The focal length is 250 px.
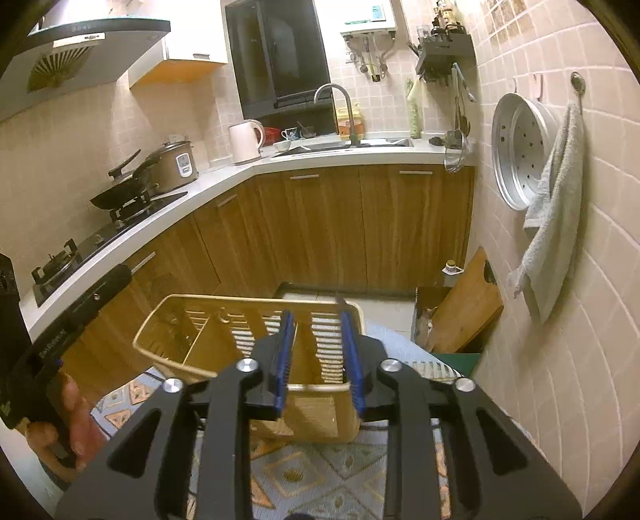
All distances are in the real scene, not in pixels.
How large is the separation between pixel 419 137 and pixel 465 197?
57.0cm

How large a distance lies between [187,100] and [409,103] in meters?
1.443

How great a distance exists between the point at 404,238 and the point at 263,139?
36.42 inches

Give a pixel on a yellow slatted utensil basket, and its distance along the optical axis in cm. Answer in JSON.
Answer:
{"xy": [208, 320], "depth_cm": 21.3}

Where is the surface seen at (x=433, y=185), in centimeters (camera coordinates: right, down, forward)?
(48.6, -32.2, 94.3)

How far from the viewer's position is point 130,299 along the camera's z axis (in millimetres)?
573

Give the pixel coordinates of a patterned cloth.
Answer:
[304, 476]

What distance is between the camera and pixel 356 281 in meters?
1.367

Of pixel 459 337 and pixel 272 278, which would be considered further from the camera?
pixel 272 278

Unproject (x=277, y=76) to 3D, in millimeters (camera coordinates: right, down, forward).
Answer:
(-296, -1302, 1365)

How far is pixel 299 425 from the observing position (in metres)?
0.174

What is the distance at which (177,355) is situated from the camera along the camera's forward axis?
0.204 metres

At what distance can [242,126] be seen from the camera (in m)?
1.151

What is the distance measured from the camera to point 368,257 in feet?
4.117

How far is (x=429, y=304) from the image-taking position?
108.7cm

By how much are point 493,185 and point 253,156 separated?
1170 mm

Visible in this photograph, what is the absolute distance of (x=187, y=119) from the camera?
4.207 ft

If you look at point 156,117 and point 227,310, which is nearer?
point 227,310
